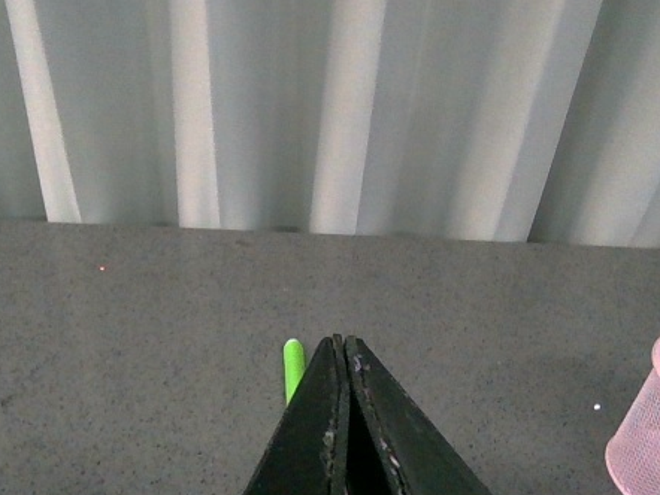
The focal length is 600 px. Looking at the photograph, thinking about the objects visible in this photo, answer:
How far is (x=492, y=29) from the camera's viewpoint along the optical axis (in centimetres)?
57.5

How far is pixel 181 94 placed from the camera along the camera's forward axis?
0.565m

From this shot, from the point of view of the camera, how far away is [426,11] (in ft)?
1.827

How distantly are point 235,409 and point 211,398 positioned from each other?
0.021m

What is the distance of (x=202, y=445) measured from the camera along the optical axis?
0.405m

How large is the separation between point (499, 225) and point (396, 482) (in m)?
0.629

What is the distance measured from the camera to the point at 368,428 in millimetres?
77

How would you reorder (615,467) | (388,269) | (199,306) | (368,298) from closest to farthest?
(615,467), (199,306), (368,298), (388,269)

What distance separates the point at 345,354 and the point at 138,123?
1.892ft

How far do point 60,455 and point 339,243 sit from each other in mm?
363

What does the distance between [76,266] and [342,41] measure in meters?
0.337

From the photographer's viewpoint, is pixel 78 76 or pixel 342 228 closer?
pixel 78 76

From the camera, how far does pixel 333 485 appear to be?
67 millimetres

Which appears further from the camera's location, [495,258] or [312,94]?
[495,258]

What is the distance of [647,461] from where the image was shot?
0.395 meters

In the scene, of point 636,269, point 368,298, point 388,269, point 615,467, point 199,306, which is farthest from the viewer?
point 636,269

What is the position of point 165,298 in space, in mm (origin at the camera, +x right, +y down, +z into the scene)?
(-152, 47, 541)

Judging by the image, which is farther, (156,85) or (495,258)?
(495,258)

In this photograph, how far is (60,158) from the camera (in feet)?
1.928

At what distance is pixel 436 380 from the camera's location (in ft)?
1.595

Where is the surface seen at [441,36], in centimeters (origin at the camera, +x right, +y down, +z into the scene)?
(10.7, -20.5, 58.4)

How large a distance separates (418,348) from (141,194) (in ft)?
1.164

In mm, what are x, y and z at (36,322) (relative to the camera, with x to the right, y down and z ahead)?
(-253, 65, 494)
